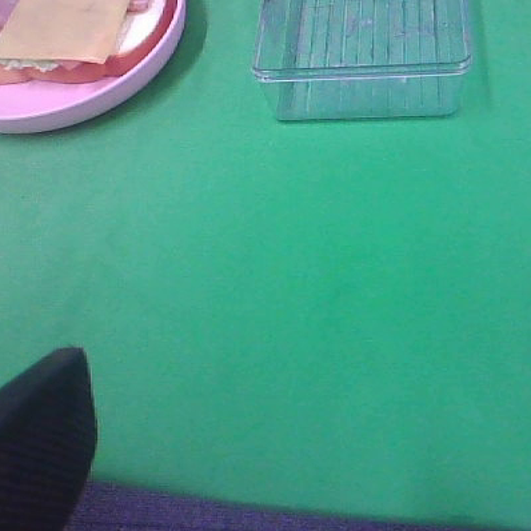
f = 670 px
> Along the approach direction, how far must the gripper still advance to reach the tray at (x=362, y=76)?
Roughly 303 mm.
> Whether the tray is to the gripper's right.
yes
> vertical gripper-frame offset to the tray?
Nudge it 5 mm up.
